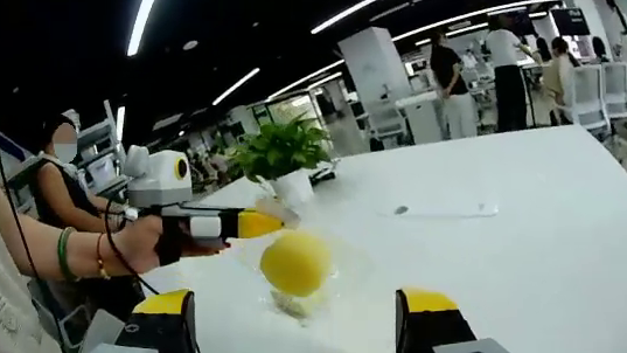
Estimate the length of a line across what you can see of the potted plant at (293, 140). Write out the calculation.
Physical span ≈ 27.2 cm
Edge pixels: (268, 180), (307, 119)
Span in pixels = √((307 - 268)² + (180 - 119)²) = 72 px
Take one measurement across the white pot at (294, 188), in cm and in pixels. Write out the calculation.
Physical span ≈ 12.8 cm
Edge pixels: (278, 196), (309, 183)
Span in pixels = √((309 - 278)² + (196 - 183)²) = 34 px
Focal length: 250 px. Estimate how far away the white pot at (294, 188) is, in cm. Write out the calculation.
Depth = focal length × physical span / span in pixels = 250 × 12.8 / 34 = 94.1 cm
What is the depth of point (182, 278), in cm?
68.5
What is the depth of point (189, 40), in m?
2.979
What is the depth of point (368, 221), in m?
0.615
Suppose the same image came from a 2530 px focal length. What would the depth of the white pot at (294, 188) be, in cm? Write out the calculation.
Depth = focal length × physical span / span in pixels = 2530 × 12.8 / 34 = 952.5 cm
